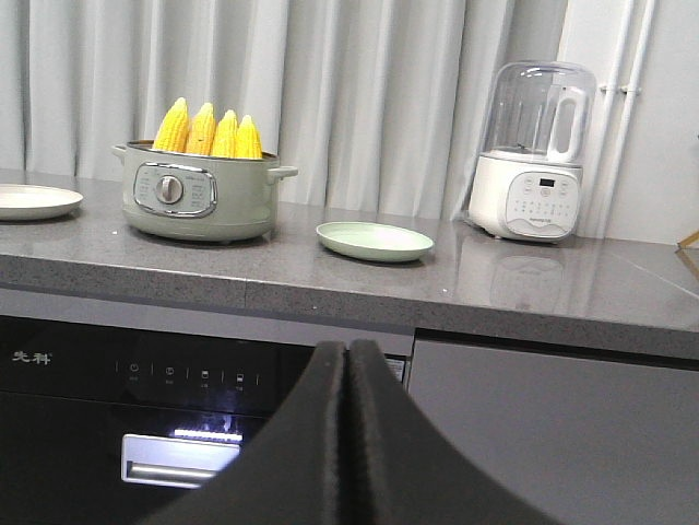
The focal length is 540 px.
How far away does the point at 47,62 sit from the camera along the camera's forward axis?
1.24 metres

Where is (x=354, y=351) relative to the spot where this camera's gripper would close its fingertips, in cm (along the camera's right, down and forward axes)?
(0.1, -0.8, -0.9)

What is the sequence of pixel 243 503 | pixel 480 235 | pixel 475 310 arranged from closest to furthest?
pixel 243 503
pixel 475 310
pixel 480 235

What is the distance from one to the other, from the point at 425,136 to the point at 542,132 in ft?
0.85

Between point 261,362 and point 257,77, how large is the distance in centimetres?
74.5

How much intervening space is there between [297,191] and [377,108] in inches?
10.69

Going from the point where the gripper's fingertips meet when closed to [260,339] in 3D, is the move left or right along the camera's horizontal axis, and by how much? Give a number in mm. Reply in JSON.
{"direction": "left", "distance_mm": 118}

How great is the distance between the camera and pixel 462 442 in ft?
2.49

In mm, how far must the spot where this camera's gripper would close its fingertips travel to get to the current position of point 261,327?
616

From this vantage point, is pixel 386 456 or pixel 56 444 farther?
pixel 56 444

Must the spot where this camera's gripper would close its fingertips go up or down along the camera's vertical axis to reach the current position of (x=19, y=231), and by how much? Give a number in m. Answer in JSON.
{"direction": "up", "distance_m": 0.051}

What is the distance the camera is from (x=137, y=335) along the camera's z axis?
0.72 metres

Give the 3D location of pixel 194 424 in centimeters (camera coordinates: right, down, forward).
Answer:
(-21.4, 24.7, 75.9)

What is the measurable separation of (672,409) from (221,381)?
0.61m

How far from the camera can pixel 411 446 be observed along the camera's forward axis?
0.08 metres

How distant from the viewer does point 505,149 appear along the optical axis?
119.2 centimetres

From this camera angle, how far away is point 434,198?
51.53 inches

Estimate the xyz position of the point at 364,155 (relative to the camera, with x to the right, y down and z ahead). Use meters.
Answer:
(0.034, -0.212, 1.283)

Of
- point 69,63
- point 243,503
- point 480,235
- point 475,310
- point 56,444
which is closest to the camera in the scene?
point 243,503

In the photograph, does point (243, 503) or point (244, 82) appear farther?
point (244, 82)

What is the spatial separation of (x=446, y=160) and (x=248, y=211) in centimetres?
61.7

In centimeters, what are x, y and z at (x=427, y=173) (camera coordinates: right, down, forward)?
(18.4, -17.1, 129.0)

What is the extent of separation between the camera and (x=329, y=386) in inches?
3.73

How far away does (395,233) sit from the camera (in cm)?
97.0

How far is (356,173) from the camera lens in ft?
4.27

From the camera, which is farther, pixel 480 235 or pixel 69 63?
pixel 69 63

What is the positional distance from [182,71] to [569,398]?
3.414ft
